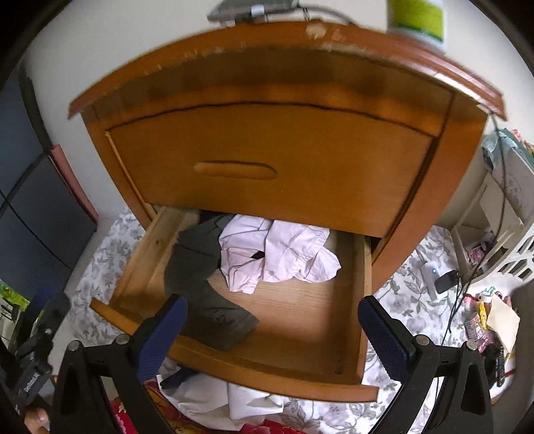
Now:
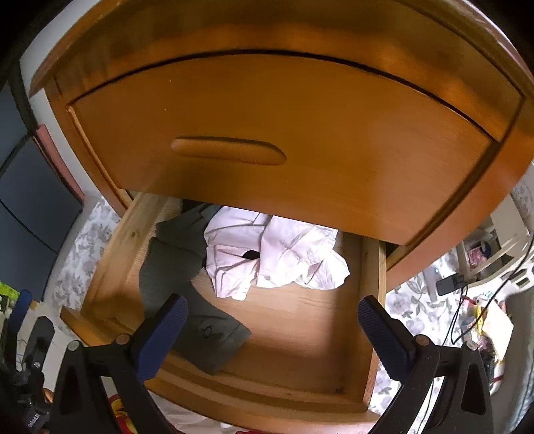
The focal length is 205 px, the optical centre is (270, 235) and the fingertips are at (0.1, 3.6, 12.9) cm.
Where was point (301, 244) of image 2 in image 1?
[296, 242]
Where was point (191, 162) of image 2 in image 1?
[207, 180]
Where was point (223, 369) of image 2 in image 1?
[235, 350]
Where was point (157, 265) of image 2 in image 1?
[179, 267]
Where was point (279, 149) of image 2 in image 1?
[272, 168]
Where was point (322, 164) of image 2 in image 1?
[304, 176]
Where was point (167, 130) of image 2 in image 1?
[191, 156]
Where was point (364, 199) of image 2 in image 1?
[342, 200]
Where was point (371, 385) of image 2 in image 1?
[363, 361]
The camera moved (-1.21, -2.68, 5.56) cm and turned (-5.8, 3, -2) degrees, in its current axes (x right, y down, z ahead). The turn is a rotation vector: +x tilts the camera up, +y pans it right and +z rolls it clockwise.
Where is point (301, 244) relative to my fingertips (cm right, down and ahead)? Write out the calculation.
In image 1: (296, 242)
Lens distortion: small
Corrected for the turn = (296, 242) rotated by (5.8, -3, 2) degrees = (285, 222)
Disparity in y = 222 - 244 = -22 px
Pixels from centre = 222 - 235 = -13 px
Depth = (focal length × move down - pixels from centre × move ahead) / disparity = (205 × (-2.68) - (-13) × 5.56) / (-22) = (-549.4 - (-72.28)) / (-22) = -477.12 / (-22) = 21.7 cm
Right of the camera = (x - centre x) × depth / focal length = (301 - 270) × 21.7 / 205 = 3.3 cm
Down from the camera = (y - centre y) × depth / focal length = (244 - 235) × 21.7 / 205 = 1.0 cm
Offset = (right, down, depth) - fingertips = (3.3, 1.0, 21.7) - (0.1, 3.6, 12.9) = (3.2, -2.6, 8.8) cm
Is that point where the fingertips would close? no
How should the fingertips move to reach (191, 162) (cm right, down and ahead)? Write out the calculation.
In image 1: (207, 180)
Lens distortion: too large to triangulate
Depth by eye ≈ 16.3 cm
Right of the camera ≈ -7.0 cm
Down from the camera ≈ -6.4 cm
Offset = (right, down, depth) - fingertips = (-7.0, -6.4, 16.3) - (0.1, 3.6, 12.9) = (-7.1, -10.0, 3.4) cm
Is that point where the fingertips would close? no
